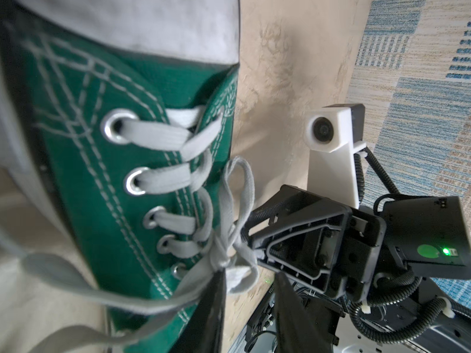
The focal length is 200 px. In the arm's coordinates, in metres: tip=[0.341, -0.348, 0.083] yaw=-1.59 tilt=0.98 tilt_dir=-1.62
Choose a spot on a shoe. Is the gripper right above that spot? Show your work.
Shoe: pixel (119, 78)
Spot straight below the gripper: (240, 278)
Offset right in the picture ≈ -0.024 m
Offset up in the picture ≈ 0.086 m
Picture right, in the arm's axes = (cos(yaw), sin(yaw)) = (cos(-1.59), sin(-1.59)) = (-0.019, -1.000)
Picture up, in the arm's axes = (-sin(yaw), cos(yaw)) = (1.000, -0.019)
Move = offset right × picture right + offset up × picture up = -0.024 × (-0.019, -1.000) + 0.086 × (1.000, -0.019) = (0.086, 0.022) m
Goal = tip + move = (0.341, -0.348) + (0.086, 0.022) = (0.427, -0.326) m
Distance to move = √(0.086² + 0.022²) = 0.089 m
Lined up (within 0.02 m)? 0.089 ≥ 0.02, so no
